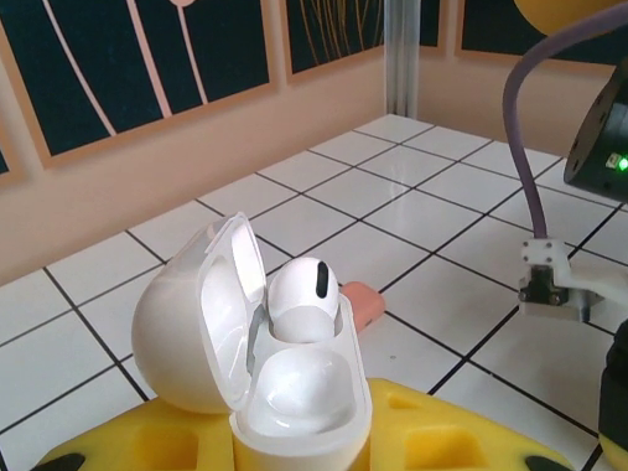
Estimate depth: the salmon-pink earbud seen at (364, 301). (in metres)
Somewhere near 0.423m.

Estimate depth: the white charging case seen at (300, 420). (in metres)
Somewhere near 0.073m.

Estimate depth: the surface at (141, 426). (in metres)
Somewhere near 0.070m.

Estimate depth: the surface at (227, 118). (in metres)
Somewhere near 0.649m.

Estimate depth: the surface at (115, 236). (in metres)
Somewhere near 0.577m.

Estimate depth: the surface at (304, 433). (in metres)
Somewhere near 0.070m.

